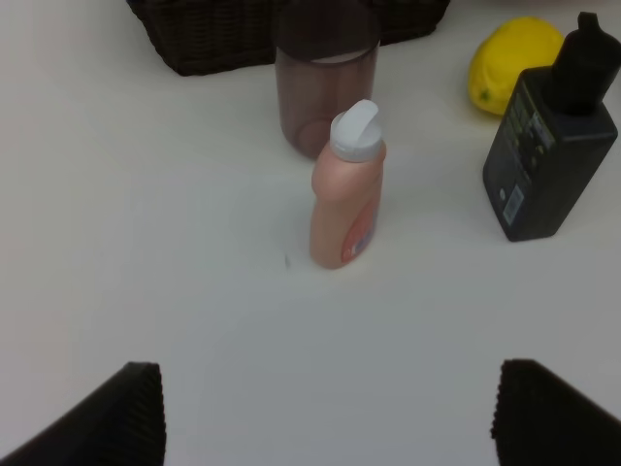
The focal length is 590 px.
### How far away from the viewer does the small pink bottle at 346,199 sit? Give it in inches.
11.9 inches.

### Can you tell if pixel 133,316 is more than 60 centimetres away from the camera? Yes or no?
No.

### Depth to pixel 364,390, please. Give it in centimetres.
31.2 centimetres.

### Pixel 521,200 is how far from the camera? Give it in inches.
13.3 inches.

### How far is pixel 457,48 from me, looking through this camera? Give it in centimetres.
46.5 centimetres.

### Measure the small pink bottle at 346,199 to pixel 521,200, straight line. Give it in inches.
4.2 inches.

